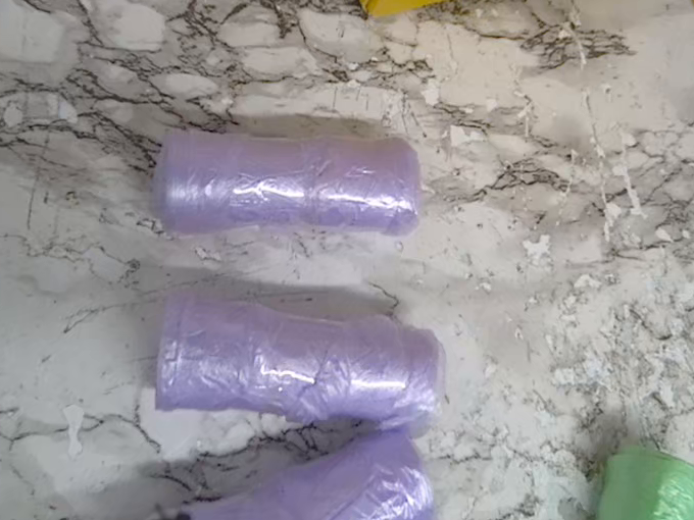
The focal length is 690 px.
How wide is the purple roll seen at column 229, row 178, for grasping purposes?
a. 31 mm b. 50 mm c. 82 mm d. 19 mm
a

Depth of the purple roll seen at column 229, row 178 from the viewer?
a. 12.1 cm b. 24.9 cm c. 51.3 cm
b

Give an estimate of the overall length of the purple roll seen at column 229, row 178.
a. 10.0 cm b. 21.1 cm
a

